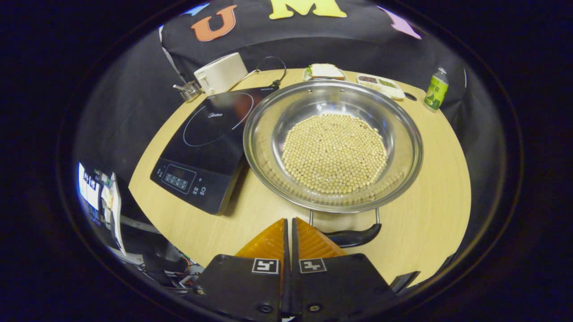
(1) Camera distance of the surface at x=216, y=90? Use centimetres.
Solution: Approximately 44.1 cm.
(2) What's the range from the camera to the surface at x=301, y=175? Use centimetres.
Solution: Approximately 22.4 cm.
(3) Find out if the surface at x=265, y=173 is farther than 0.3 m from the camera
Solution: No.
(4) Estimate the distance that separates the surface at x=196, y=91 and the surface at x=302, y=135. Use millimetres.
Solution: Approximately 622 mm.
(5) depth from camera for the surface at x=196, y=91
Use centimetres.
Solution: Approximately 49.9 cm.
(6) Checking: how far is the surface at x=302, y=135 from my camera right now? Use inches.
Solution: Approximately 10.4 in.
